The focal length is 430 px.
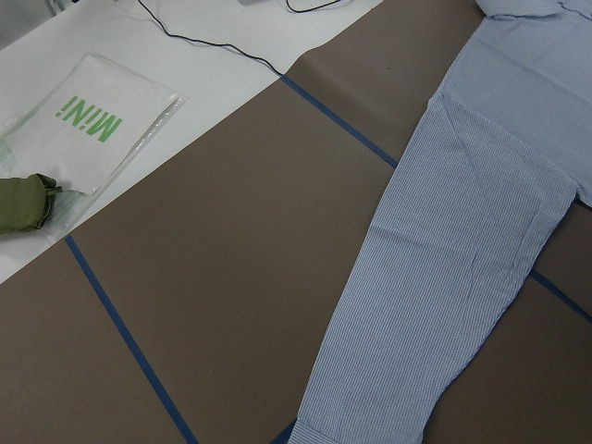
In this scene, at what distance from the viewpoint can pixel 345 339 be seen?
0.479 meters

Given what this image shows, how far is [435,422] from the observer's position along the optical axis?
429 mm

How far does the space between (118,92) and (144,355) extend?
0.595m

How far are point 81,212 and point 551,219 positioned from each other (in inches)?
28.56

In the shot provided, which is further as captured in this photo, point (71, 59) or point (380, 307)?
point (71, 59)

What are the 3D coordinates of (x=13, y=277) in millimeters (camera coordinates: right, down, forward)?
(-387, 73, 587)

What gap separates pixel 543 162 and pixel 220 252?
0.423 metres

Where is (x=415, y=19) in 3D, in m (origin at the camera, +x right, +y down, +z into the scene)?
(0.192, -0.329, 0.691)

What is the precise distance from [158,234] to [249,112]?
0.754 feet

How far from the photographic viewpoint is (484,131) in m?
0.574

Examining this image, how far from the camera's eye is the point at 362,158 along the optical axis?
1.925ft

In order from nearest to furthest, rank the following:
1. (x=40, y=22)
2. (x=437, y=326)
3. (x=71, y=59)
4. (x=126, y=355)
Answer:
1. (x=437, y=326)
2. (x=126, y=355)
3. (x=71, y=59)
4. (x=40, y=22)

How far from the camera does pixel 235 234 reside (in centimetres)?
56.3

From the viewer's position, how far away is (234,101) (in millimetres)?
819

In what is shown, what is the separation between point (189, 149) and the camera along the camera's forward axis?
2.108 feet

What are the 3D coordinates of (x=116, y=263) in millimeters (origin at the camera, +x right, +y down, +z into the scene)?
(-240, 51, 572)

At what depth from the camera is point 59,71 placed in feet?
3.089

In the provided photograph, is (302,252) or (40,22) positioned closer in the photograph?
(302,252)

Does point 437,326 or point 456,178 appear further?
point 456,178

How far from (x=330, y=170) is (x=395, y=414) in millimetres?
310

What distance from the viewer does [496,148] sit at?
22.00 inches

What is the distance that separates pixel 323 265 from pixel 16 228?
0.563 m

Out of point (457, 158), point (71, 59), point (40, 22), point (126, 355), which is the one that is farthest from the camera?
point (40, 22)
